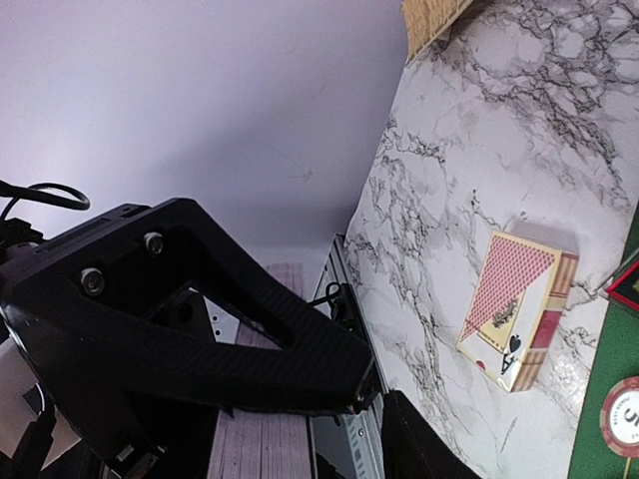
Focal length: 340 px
Depth-wise, along the approach, the card box seen at (519, 310) lies in front of the fingers by 7.8 cm.
Aligning the TCP with the card box seen at (519, 310) requires a shift to the right.
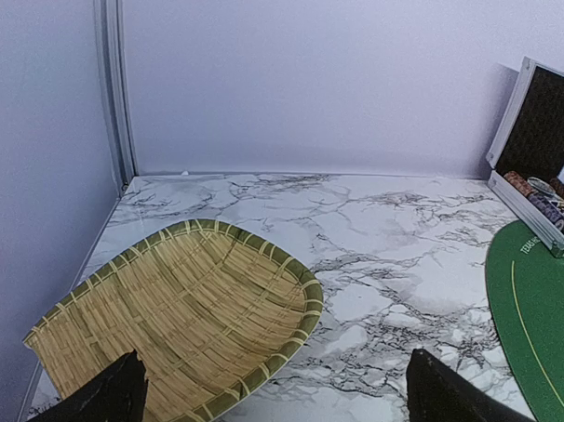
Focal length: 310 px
Depth-wise, along the approach, the straw basket seen at (182, 307) lies in front of the fingers by 12.6 cm.
Aligning the TCP with the straw basket seen at (182, 307) requires a shift to the left.
